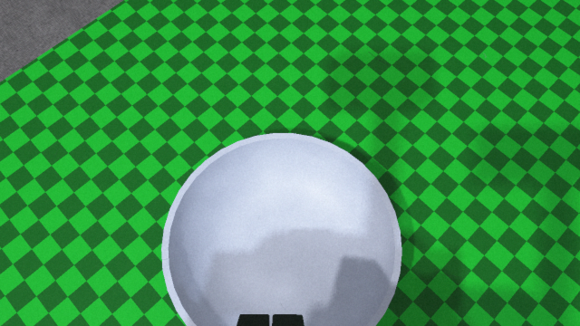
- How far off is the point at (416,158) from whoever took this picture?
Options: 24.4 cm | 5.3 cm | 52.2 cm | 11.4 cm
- 24.4 cm
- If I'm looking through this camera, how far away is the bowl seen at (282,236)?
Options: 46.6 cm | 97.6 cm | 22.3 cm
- 22.3 cm
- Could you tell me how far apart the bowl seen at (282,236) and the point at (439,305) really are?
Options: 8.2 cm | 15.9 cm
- 8.2 cm
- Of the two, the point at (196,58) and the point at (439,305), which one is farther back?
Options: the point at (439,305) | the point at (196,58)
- the point at (196,58)
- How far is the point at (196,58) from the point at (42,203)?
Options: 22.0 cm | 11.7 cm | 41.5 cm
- 11.7 cm
